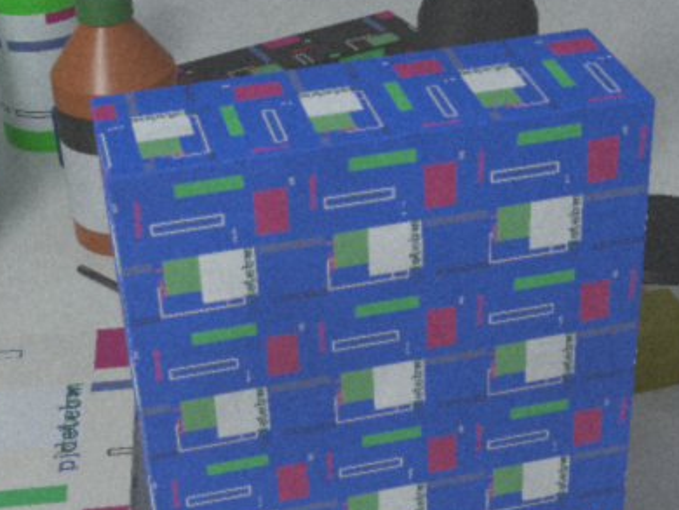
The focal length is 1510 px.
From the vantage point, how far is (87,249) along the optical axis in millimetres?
840

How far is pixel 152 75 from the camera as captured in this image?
78.9 cm

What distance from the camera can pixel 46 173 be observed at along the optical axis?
920 mm

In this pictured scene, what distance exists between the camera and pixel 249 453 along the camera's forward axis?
0.517 metres

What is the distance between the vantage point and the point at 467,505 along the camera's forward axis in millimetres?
553

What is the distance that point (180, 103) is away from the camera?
1.619 feet

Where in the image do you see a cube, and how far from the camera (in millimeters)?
(664, 342), 695 millimeters

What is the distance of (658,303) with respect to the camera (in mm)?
711

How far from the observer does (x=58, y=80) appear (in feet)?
2.599

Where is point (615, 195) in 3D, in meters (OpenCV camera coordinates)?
(0.091, -0.019, 0.498)

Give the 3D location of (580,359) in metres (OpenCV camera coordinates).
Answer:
(0.085, 0.037, 0.530)

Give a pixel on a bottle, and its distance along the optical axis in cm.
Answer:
(28, 13), 89.4 cm
